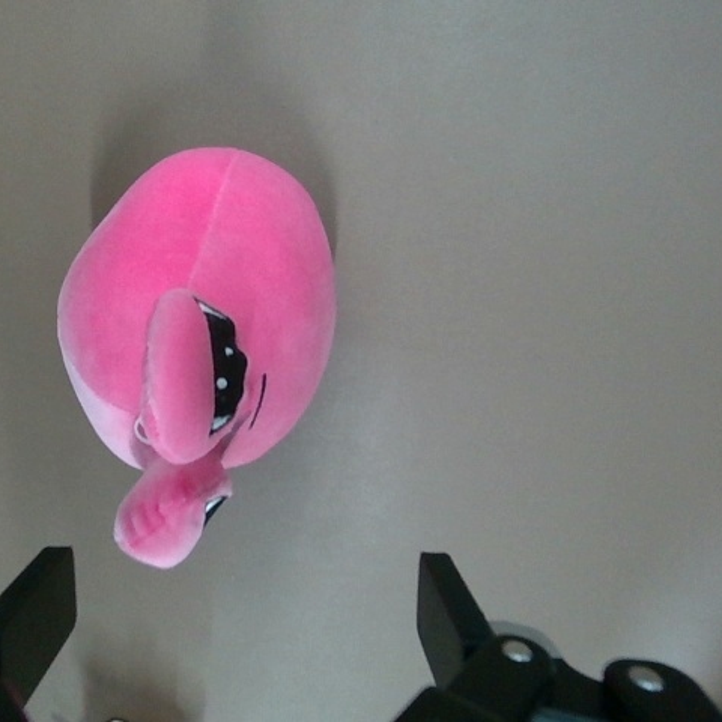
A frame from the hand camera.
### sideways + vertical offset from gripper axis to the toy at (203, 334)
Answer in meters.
left by 0.018 m, then up by 0.070 m

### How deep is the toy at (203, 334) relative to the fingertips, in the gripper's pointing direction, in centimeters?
around 4.6 cm

